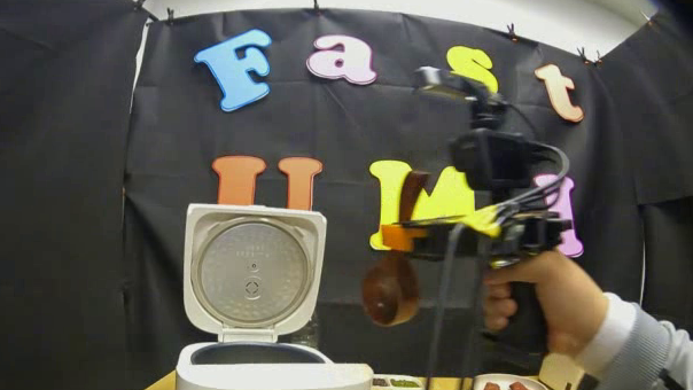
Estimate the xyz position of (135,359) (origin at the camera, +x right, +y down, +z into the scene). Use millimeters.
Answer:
(-608, 545, 846)

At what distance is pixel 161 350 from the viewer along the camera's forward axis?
86.7 centimetres

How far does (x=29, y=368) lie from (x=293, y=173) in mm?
939

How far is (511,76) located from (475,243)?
1.16 m

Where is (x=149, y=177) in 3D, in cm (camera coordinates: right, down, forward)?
(-57.1, -8.1, 97.9)

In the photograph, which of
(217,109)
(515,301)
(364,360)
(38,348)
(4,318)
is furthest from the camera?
(217,109)

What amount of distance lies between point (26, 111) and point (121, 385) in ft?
3.11

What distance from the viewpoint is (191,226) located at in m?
0.52

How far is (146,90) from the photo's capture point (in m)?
1.06

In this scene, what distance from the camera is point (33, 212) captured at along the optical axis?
2.086 ft

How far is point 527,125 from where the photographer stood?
1.11 metres

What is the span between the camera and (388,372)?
2.992ft

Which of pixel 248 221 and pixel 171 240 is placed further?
pixel 171 240

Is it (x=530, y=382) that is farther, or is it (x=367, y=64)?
(x=367, y=64)

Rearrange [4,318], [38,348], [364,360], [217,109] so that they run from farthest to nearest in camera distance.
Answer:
[217,109] → [364,360] → [38,348] → [4,318]

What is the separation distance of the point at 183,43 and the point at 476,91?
1131 millimetres

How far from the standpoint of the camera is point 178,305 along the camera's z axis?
90.5 cm

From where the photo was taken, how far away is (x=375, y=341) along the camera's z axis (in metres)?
0.94

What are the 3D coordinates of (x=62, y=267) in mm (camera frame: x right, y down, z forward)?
(-696, 178, 692)

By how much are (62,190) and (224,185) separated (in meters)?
0.46

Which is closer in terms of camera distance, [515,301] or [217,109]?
[515,301]

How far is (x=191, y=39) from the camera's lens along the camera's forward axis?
1146mm

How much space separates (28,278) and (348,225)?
0.86 metres
